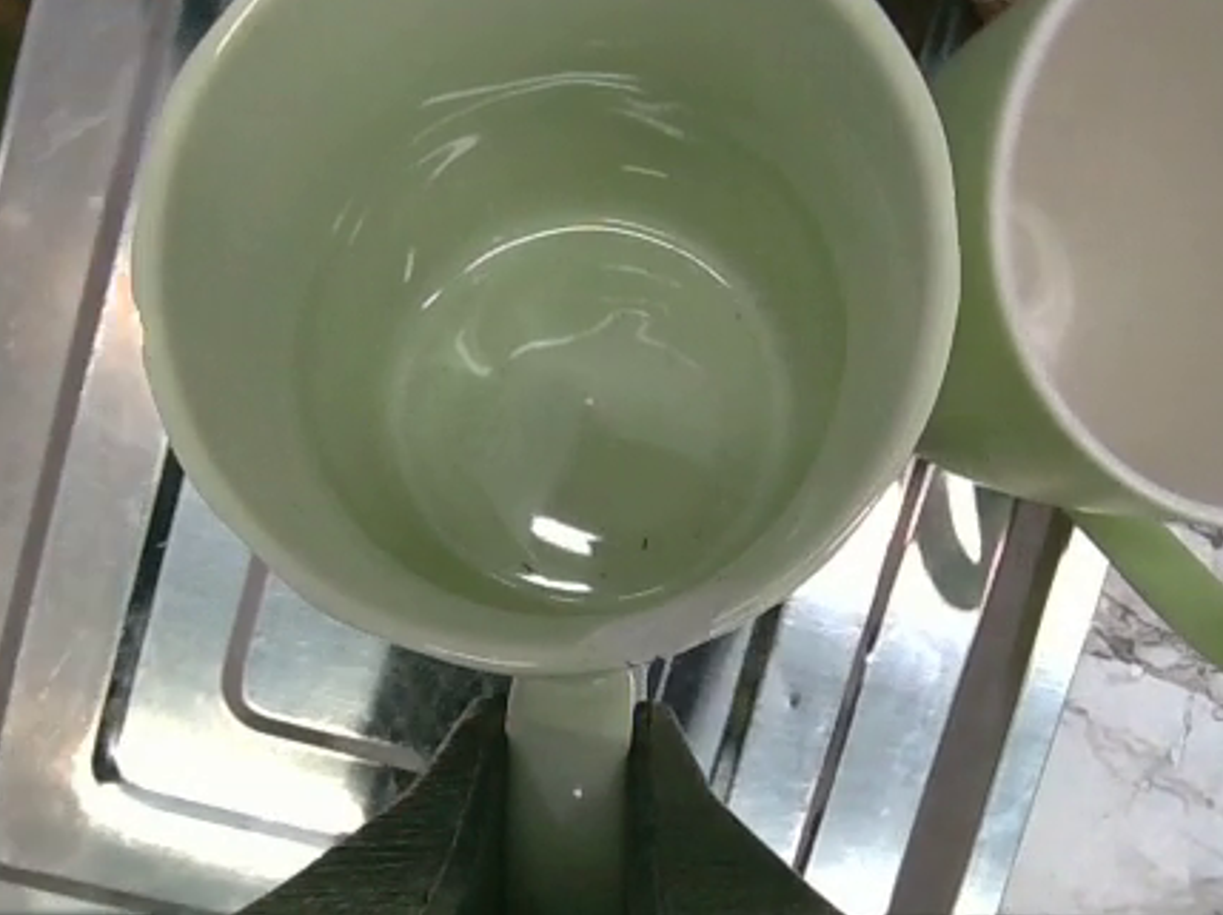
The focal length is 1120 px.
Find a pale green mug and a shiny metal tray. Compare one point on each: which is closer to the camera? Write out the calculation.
Pale green mug: at (545, 260), depth ≈ 16.2 cm
Shiny metal tray: at (32, 694), depth ≈ 22.7 cm
Comparison: 16.2 < 22.7
Answer: pale green mug
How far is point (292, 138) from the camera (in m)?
0.130
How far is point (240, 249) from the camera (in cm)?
12.9
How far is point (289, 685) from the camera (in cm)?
23.3
